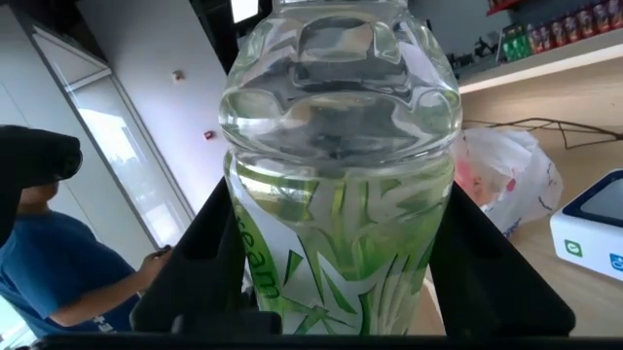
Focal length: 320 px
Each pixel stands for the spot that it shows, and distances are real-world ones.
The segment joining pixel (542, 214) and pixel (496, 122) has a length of 55.5 cm.
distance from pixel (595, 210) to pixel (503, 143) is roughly 23.2 cm
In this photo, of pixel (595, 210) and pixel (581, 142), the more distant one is pixel (581, 142).
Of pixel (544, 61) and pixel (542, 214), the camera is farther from pixel (544, 61).
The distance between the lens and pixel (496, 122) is 93.1 cm.
